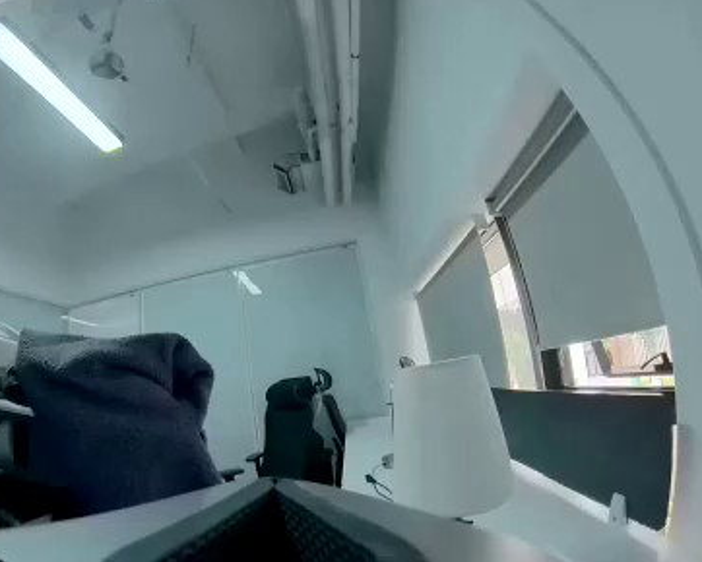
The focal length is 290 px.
1. How far away does the lamp located at (448, 431) sit from the point where this was shot?
about 1 foot
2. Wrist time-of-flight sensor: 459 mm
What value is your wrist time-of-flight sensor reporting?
459 mm
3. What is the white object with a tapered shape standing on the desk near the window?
A lampshade
4. Does point (538, 349) appear closer to the camera than point (322, 200) in this picture? Answer yes or no.
yes
5. If I'm looking through this camera, how far away is point (319, 322)?
about 10 feet
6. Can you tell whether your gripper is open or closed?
No, I can't tell from this view because my gripper's fingers aren't clearly visible.
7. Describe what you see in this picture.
An office-like room with white walls, a dark office chair, a large dark fabric-covered shape, a white tapered object on a desk, exposed ceiling pipes and windows with blinds partly lowered.
8. I want to know how far the lamp located at (448, 431) is from point (289, 417).
about 6 feet
